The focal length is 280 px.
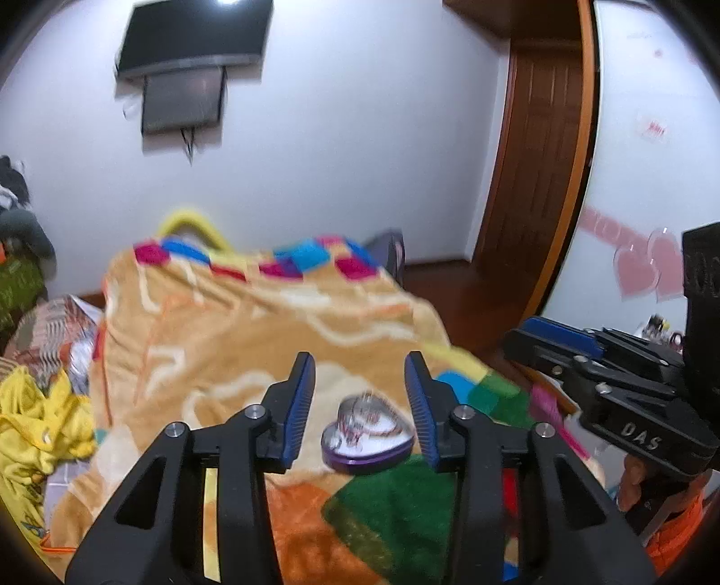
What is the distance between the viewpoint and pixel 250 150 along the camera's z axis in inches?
44.57

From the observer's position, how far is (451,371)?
1.322 feet

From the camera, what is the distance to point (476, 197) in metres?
1.99

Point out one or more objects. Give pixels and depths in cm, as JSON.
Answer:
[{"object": "purple heart-shaped box", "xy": [367, 435], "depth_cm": 28.2}, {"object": "blanket", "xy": [252, 333], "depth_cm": 39.4}]

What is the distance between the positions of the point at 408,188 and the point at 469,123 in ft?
2.33

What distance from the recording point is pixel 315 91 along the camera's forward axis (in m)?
1.10

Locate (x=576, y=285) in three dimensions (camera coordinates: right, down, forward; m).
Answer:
(0.911, -0.020, 0.907)

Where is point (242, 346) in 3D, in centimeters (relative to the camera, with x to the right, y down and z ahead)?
(-17.2, 8.2, 37.2)

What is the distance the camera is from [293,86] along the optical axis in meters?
1.05

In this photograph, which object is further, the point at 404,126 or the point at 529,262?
the point at 529,262

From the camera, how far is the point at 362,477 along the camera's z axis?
0.25 meters

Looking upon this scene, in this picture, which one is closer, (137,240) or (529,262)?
(137,240)

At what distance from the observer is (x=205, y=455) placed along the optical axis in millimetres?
63

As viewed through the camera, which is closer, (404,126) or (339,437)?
(339,437)

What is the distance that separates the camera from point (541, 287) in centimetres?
103.5

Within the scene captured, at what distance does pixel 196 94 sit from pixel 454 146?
1.59 m

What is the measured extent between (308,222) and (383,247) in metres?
0.44

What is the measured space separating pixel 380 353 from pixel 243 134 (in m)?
1.21
